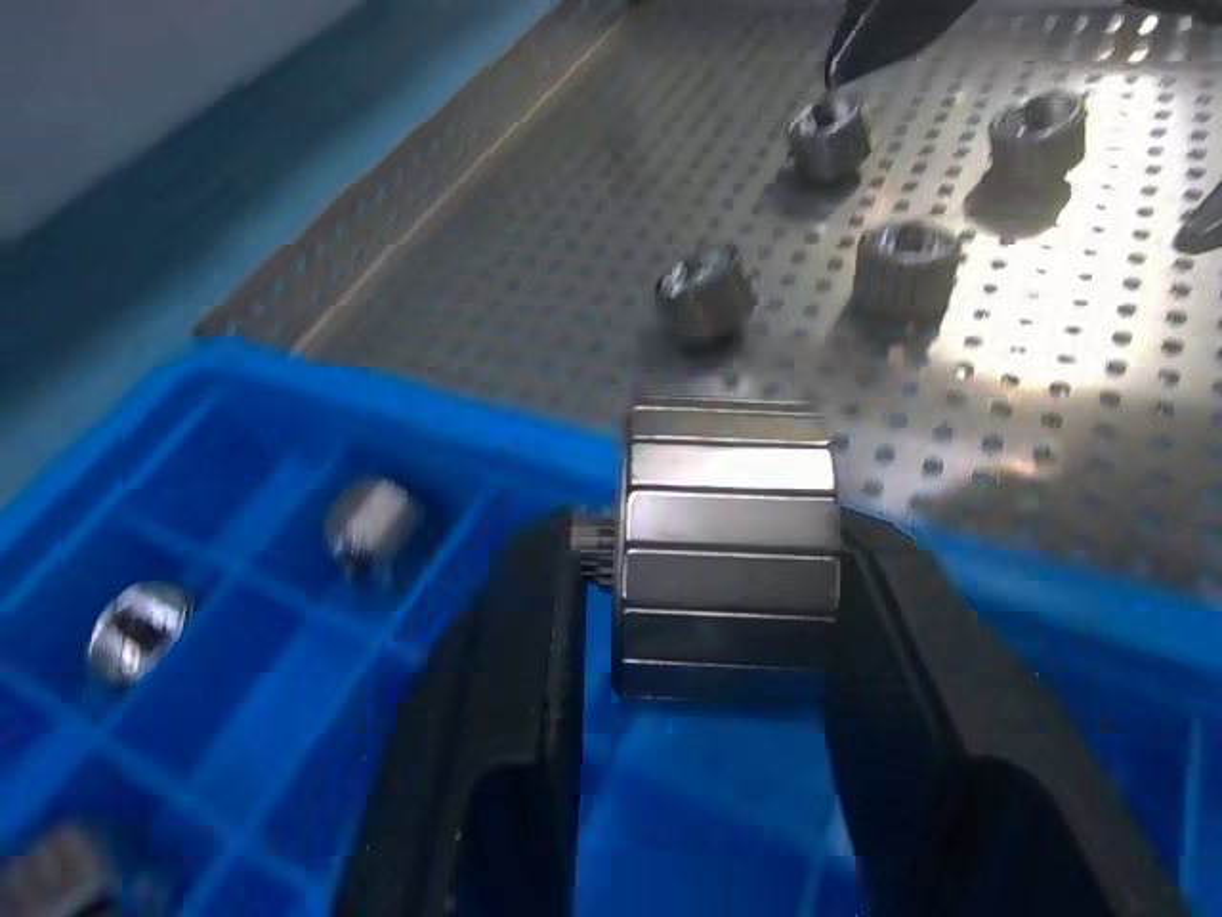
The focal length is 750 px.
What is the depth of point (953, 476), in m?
0.232
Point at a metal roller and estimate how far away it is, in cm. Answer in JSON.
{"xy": [715, 558], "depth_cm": 7.8}
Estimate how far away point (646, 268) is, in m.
0.329
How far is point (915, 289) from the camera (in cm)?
27.0
